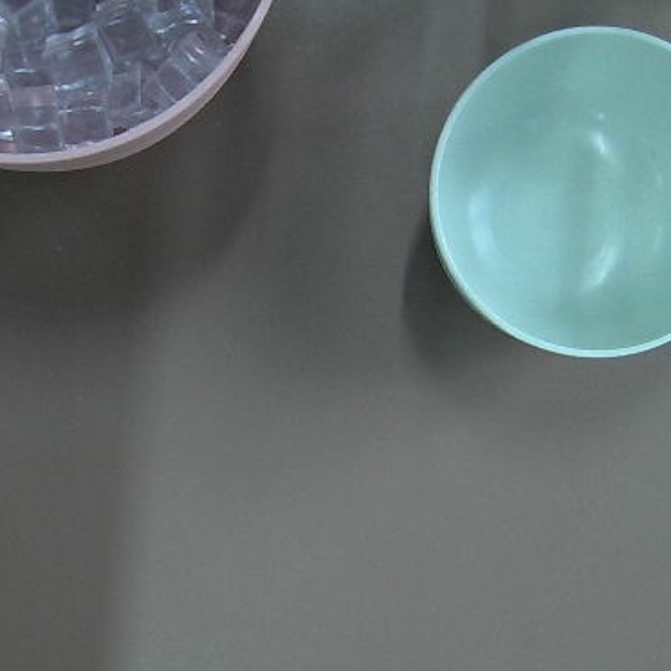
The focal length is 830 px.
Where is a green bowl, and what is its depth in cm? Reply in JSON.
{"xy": [596, 181], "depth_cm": 38.9}
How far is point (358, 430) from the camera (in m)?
0.399
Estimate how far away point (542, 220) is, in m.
0.392
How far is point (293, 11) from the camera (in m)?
0.399
